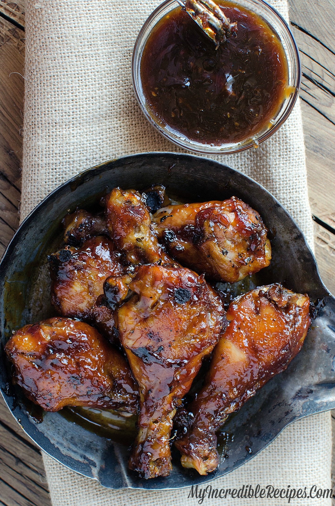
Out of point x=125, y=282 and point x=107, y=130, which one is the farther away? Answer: Point x=107, y=130.
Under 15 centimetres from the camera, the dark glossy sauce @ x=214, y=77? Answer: No.
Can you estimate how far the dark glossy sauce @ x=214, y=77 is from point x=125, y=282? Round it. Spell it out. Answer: Thirteen centimetres.
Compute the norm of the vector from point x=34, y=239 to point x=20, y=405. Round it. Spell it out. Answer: Ten centimetres.
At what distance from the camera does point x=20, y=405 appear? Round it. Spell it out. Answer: Thirty-two centimetres.
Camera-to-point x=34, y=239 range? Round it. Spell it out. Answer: Thirty-three centimetres.
